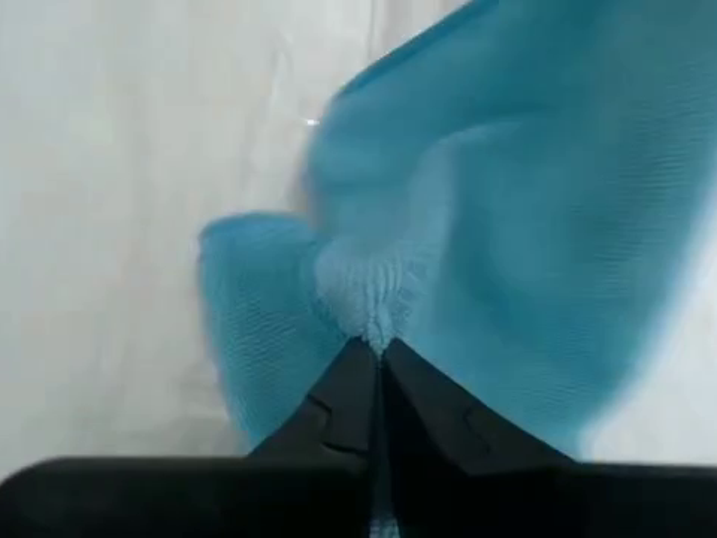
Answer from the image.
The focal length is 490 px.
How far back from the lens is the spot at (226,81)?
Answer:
about 0.224 m
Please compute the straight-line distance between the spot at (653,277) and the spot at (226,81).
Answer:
about 0.192 m
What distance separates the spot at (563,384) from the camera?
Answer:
about 0.166 m
